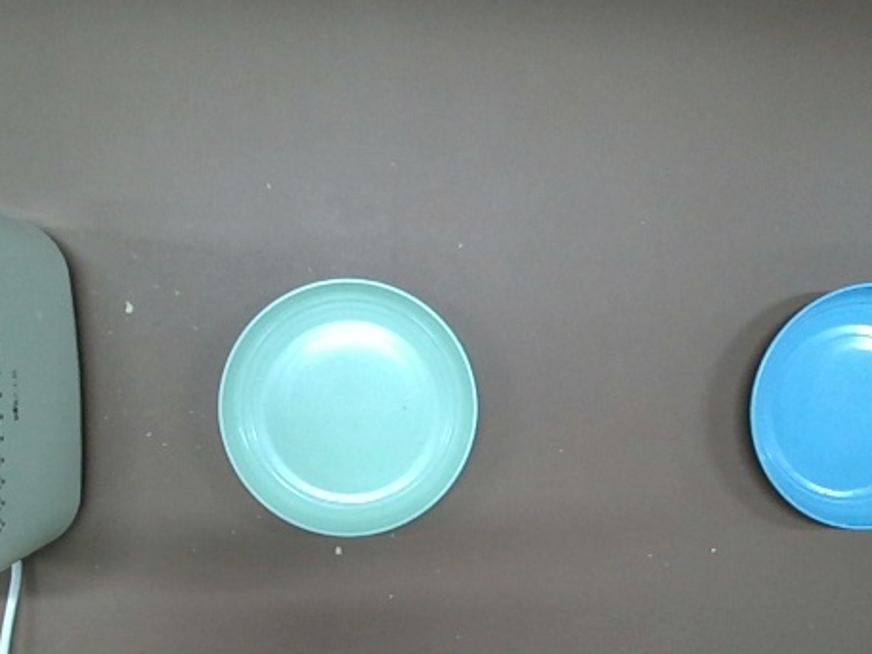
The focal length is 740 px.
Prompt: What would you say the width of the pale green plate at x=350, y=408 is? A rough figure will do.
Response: 8 inches

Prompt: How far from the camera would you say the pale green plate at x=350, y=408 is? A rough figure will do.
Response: 23 inches

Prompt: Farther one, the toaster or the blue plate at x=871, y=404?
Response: the blue plate

